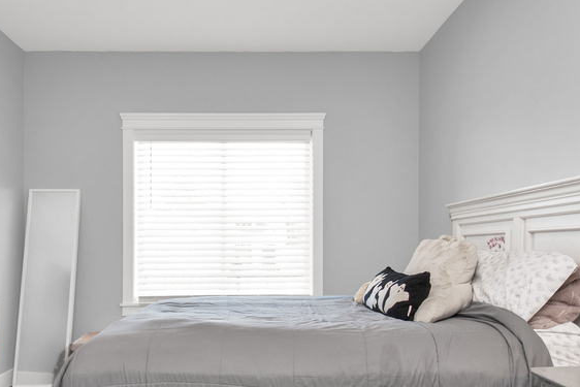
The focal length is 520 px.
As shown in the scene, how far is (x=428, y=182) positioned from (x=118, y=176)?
2466mm

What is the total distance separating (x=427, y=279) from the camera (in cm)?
227

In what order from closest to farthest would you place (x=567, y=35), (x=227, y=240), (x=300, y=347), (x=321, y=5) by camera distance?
(x=300, y=347) < (x=567, y=35) < (x=321, y=5) < (x=227, y=240)

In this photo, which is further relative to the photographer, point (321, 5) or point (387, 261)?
point (387, 261)

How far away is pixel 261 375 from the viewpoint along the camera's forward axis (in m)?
1.73

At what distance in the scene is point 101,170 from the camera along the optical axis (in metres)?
4.14

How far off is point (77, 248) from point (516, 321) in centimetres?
333

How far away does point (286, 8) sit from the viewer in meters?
3.56

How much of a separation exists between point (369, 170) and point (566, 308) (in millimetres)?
2393

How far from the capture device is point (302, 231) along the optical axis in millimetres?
4236

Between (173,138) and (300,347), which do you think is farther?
(173,138)

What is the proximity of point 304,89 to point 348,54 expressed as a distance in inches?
17.8

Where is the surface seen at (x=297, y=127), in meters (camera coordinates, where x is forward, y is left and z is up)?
(4.25, -0.06, 0.52)

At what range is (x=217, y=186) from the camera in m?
4.22

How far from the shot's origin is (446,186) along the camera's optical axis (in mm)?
3746

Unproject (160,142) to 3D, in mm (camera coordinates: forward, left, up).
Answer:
(4211, 1058, 402)

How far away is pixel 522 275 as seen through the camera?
2.10 meters

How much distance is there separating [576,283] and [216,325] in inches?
55.3

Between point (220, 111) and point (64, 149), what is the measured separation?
1293 millimetres

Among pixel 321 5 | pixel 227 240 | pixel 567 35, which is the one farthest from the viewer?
pixel 227 240

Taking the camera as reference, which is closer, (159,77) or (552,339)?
(552,339)

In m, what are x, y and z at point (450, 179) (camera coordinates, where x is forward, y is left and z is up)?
(3.68, -1.11, 0.09)

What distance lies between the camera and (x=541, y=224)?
2.42 meters
